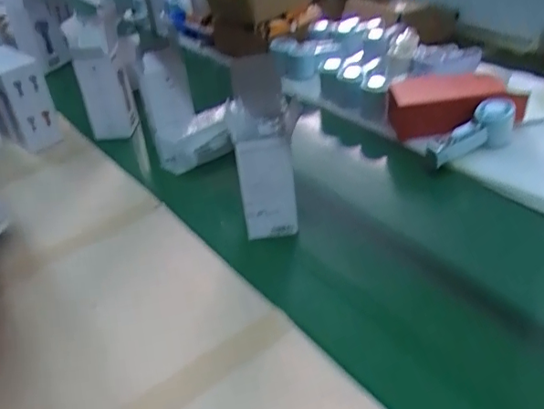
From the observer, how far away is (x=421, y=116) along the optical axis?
0.948 metres

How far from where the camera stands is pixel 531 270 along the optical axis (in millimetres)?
889

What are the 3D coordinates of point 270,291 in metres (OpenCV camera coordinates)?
(-0.003, 0.164, 1.032)

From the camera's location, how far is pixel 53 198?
3.058ft

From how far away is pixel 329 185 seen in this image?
3.368ft

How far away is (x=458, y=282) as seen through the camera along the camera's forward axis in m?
0.941

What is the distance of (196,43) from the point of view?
1297mm

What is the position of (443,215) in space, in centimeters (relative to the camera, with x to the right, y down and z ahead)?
(29.1, 1.9, 93.4)

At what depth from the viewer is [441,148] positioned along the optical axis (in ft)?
2.960

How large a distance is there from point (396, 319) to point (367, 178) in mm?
268

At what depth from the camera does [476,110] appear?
908mm

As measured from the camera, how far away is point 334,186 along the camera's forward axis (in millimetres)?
1026

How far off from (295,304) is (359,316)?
117mm

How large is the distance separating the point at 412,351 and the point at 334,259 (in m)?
0.211

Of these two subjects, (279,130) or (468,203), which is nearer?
(279,130)

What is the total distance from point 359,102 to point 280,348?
65.2 cm

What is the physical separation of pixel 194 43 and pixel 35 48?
36.3 centimetres

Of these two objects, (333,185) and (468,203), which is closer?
(468,203)

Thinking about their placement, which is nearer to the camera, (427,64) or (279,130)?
(279,130)

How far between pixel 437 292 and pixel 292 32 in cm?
74.7

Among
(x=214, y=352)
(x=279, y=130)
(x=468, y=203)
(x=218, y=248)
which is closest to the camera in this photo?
(x=214, y=352)

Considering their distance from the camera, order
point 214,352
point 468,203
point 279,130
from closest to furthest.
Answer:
point 214,352 → point 279,130 → point 468,203

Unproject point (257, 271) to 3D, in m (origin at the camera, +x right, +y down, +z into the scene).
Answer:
(-0.026, 0.124, 1.015)
